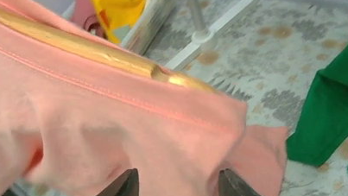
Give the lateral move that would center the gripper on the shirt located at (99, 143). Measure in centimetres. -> Probably 5.2 centimetres left.
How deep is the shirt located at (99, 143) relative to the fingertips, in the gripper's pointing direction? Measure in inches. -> It's 2.1 inches.
